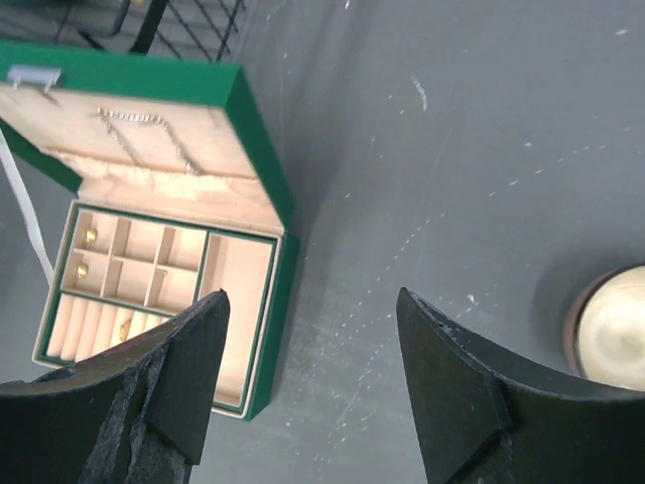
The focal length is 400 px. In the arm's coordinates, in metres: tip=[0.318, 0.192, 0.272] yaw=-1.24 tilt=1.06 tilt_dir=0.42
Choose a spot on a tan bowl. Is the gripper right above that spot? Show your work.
Tan bowl: at (617, 325)
Spot straight below the gripper: (356, 310)
Error right in the image ≈ 0.236 m
Error up in the image ≈ -0.014 m
Image right, in the arm's axes = (cos(yaw), sin(yaw)) = (cos(-1.24), sin(-1.24)) = (0.325, -0.946)
Image up, in the arm's axes = (-sin(yaw), cos(yaw)) = (0.946, 0.325)
Move = error right × image right + error up × image up = 0.236 × (0.325, -0.946) + (-0.014) × (0.946, 0.325) = (0.063, -0.228) m
Target = tip + move = (0.318, 0.192) + (0.063, -0.228) = (0.381, -0.036) m
Distance to move = √(0.063² + (-0.228)²) = 0.237 m
Lined up (within 0.02 m)? 0.237 ≥ 0.02, so no
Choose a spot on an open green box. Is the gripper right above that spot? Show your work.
Open green box: at (260, 136)
Spot straight below the gripper: (356, 310)
Error right in the image ≈ -0.051 m
Error up in the image ≈ 0.111 m
Image right, in the arm's axes = (cos(yaw), sin(yaw)) = (cos(-1.24), sin(-1.24)) = (0.325, -0.946)
Image up, in the arm's axes = (-sin(yaw), cos(yaw)) = (0.946, 0.325)
Move = error right × image right + error up × image up = -0.051 × (0.325, -0.946) + 0.111 × (0.946, 0.325) = (0.088, 0.084) m
Target = tip + move = (0.318, 0.192) + (0.088, 0.084) = (0.406, 0.276) m
Distance to move = √(0.088² + 0.084²) = 0.122 m
Lined up (within 0.02 m)? 0.122 ≥ 0.02, so no
